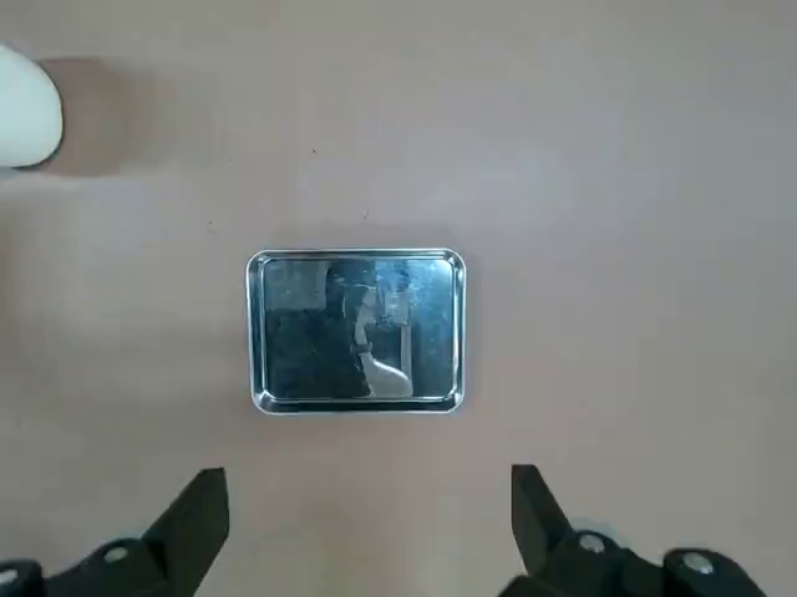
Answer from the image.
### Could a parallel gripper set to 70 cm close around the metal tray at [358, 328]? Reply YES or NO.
YES

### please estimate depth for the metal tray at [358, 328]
60.3 cm

